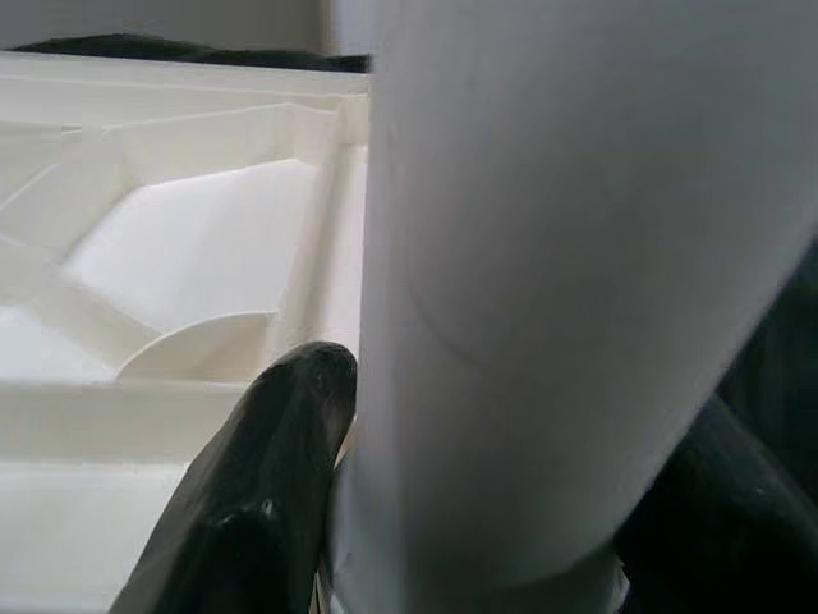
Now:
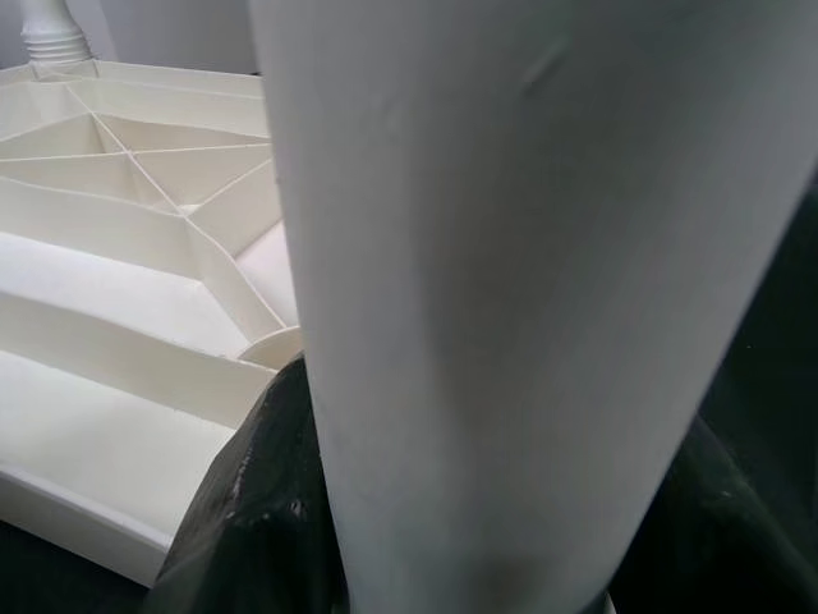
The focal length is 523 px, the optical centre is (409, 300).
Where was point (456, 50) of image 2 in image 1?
out of view
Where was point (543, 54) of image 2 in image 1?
out of view
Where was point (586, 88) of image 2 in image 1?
out of view
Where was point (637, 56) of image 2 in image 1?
out of view
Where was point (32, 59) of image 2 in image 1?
out of view
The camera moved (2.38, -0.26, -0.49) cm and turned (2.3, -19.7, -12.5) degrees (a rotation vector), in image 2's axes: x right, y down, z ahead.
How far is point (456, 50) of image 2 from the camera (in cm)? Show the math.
Match in image 1: out of view, so can't triangulate
Estimated depth ≈ 4.0 cm
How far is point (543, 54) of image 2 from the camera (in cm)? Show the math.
Match in image 1: out of view, so can't triangulate
Estimated depth ≈ 3.9 cm
